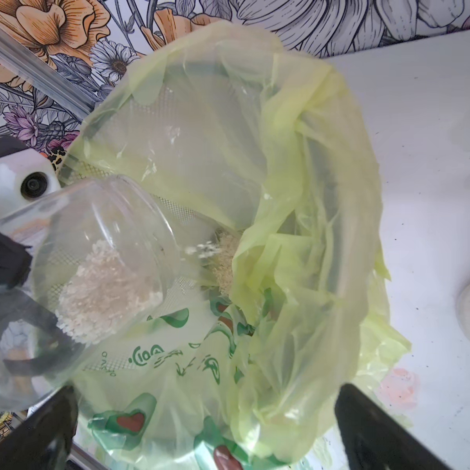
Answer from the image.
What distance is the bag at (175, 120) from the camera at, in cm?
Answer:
19.7 centimeters
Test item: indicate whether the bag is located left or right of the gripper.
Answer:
Left
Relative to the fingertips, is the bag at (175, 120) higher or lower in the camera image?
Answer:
Higher
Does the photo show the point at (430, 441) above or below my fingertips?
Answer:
Below
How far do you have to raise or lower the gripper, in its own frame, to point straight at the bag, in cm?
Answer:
Up 7.8 centimeters
